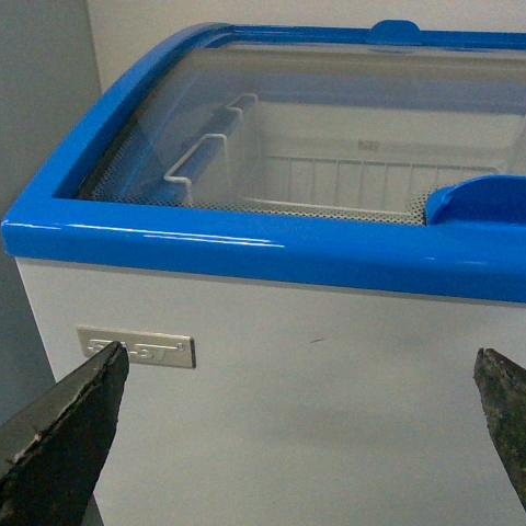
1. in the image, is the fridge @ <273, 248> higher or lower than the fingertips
Higher
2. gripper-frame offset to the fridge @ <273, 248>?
Left by 0.1in, down by 1.1in, forward by 4.4in
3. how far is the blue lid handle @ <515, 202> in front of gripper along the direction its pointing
5.2in
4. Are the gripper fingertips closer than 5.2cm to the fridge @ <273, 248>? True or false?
False
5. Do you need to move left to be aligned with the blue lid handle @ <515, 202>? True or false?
False
